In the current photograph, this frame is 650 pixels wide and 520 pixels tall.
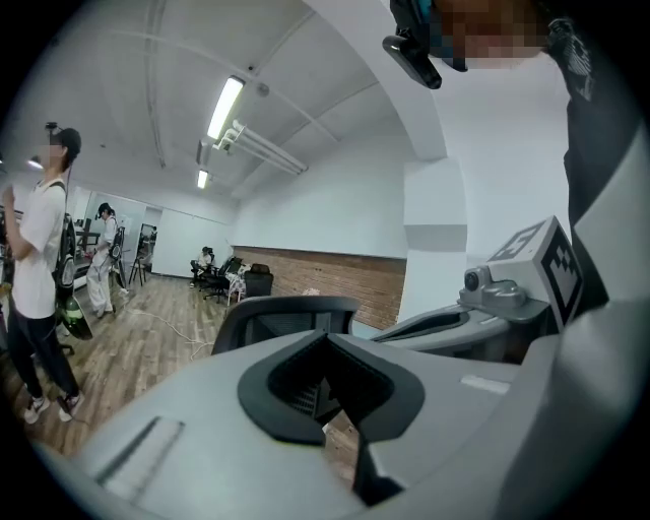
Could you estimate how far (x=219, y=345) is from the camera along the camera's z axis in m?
0.201

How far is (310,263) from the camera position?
2141 mm

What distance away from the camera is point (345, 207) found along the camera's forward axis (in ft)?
5.547

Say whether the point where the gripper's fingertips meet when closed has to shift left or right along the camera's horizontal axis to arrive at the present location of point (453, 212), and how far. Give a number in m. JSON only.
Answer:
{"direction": "right", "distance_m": 0.807}

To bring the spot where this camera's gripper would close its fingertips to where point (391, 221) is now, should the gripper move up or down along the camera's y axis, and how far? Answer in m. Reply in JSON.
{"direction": "up", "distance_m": 0.382}

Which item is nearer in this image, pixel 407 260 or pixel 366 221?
pixel 407 260

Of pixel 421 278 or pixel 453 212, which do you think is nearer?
pixel 453 212

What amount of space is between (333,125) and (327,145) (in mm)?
397

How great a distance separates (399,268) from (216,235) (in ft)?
18.876

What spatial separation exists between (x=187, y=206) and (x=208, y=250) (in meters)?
1.651

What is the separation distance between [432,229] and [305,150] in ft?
7.966

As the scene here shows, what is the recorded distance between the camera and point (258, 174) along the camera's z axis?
3.245 metres

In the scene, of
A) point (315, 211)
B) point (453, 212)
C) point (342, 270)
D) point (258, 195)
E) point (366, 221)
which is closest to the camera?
point (453, 212)

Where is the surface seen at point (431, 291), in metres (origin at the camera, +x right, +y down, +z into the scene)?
(0.757, 0.241, 0.947)

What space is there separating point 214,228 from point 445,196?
6104 mm

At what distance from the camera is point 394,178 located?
1.321m

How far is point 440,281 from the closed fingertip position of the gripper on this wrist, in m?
1.140

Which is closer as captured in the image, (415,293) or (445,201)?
(445,201)

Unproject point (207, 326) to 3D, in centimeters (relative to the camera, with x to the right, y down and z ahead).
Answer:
(-191.1, 112.2, 203.0)

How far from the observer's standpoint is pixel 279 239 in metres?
2.589

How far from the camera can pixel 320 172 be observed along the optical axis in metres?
2.112

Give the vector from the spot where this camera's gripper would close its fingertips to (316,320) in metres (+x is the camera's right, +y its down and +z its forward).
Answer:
(-0.022, 0.052, 0.137)

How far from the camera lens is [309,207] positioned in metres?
2.155

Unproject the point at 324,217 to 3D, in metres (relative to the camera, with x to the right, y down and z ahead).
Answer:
(0.001, -0.512, 1.899)

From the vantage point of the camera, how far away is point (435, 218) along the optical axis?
33.72 inches

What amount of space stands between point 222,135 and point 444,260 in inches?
122.15

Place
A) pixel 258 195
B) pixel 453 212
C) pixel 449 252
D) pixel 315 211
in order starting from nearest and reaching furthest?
pixel 453 212 → pixel 449 252 → pixel 315 211 → pixel 258 195
